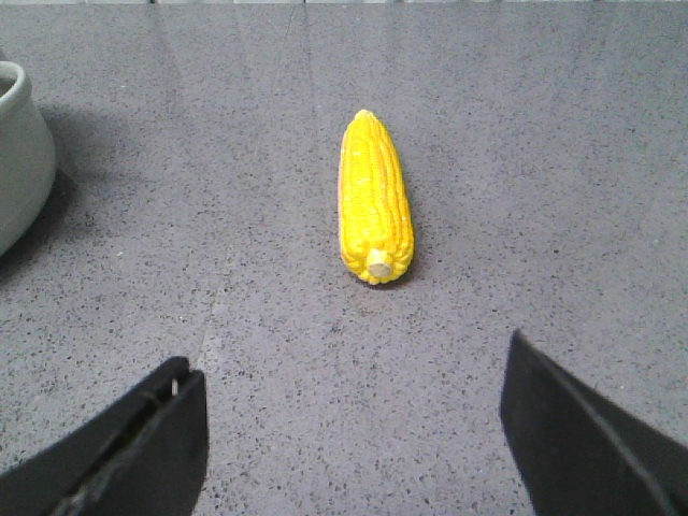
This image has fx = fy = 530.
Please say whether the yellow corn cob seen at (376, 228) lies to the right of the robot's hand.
Yes

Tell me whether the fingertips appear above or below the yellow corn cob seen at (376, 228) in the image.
Below.

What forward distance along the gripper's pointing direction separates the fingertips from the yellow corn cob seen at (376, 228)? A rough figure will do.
Roughly 9 in.

